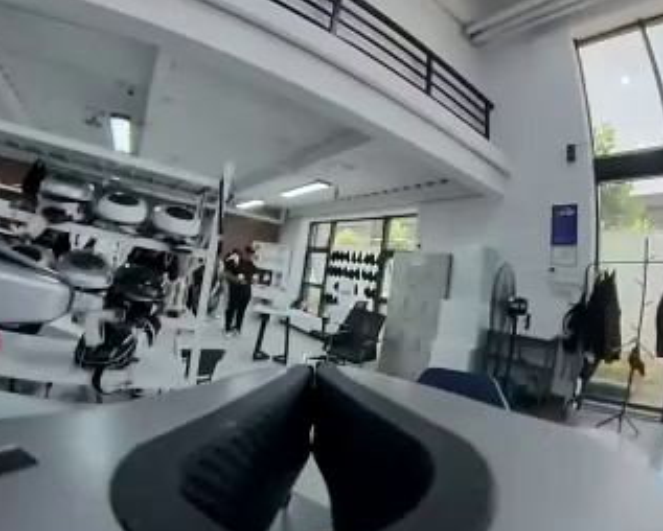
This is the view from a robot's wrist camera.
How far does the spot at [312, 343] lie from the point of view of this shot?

The camera is 573.1 cm from the spot at [312, 343].

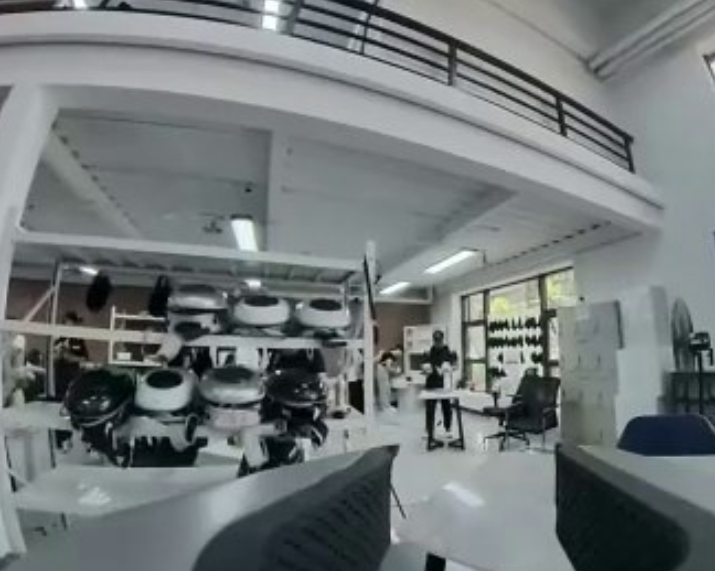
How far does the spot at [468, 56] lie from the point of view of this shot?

The camera is 267.4 cm from the spot at [468, 56].

